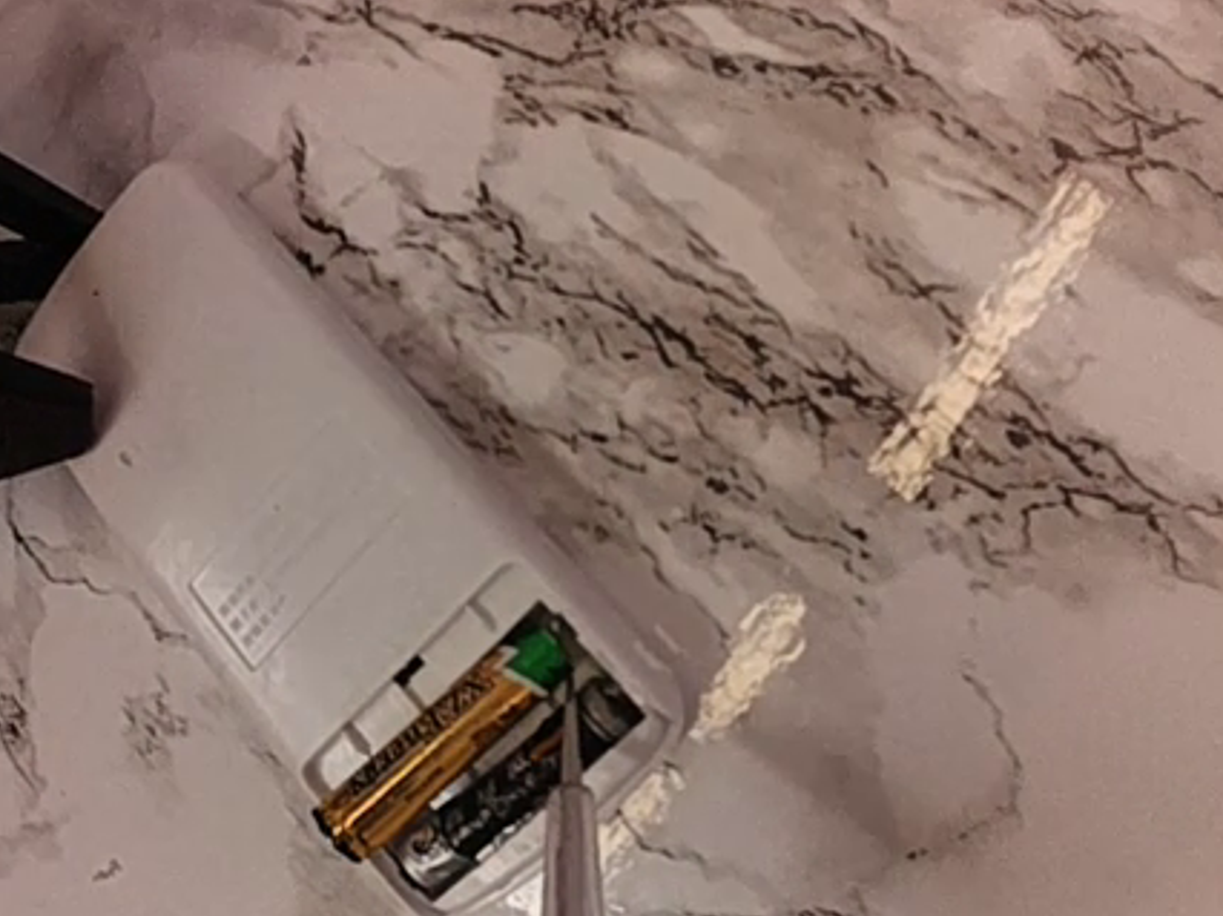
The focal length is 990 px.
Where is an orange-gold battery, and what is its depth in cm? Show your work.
Position in the image: (460, 727)
Opposite edges: (333, 842), (558, 641)
Apparent size = √((558 - 333)² + (842 - 641)²) = 302 px
Physical size ≈ 4.4 cm
Distance = focal length × physical size / apparent size = 990 × 4.4 / 302 = 14.4 cm
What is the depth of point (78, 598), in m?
0.181
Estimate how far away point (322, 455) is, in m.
0.144
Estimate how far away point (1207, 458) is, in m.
0.121
